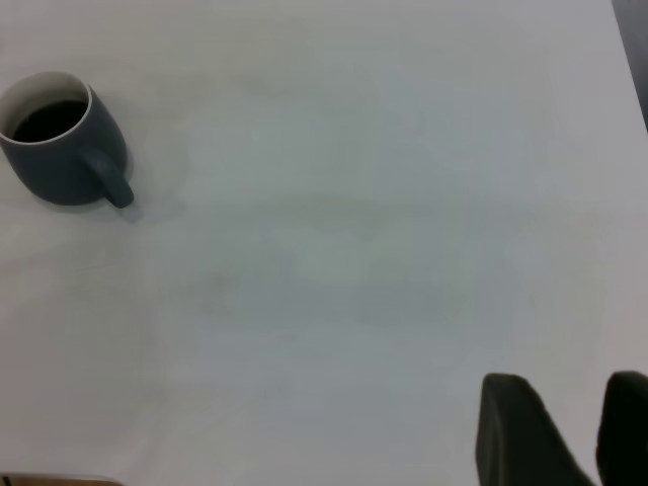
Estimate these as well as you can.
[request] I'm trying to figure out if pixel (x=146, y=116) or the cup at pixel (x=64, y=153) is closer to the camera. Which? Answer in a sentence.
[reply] The cup at pixel (x=64, y=153) is nearer.
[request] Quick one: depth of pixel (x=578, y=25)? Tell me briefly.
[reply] 68 cm from the camera.
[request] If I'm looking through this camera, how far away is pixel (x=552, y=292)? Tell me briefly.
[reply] 52 cm.
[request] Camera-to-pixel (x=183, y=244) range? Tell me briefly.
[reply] Roughly 54 cm from the viewpoint.
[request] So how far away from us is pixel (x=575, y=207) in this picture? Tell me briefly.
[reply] Around 56 cm.
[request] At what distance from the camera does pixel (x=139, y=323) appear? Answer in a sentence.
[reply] The depth is 50 cm.
